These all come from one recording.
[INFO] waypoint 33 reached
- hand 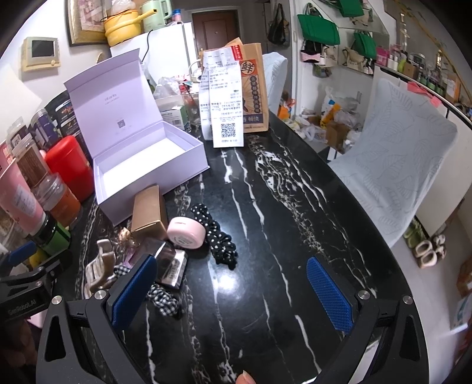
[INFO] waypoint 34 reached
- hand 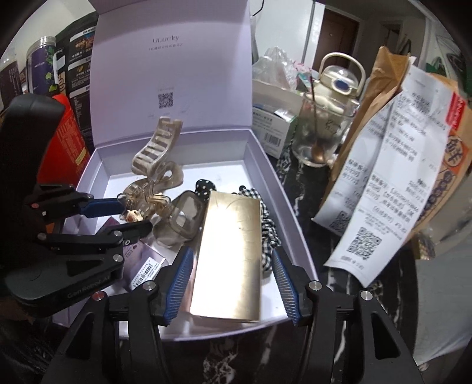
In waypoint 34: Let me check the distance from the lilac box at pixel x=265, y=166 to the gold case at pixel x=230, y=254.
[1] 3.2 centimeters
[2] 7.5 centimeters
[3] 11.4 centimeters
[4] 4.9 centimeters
[3]

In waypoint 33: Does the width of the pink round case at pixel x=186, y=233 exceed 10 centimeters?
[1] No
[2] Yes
[1]

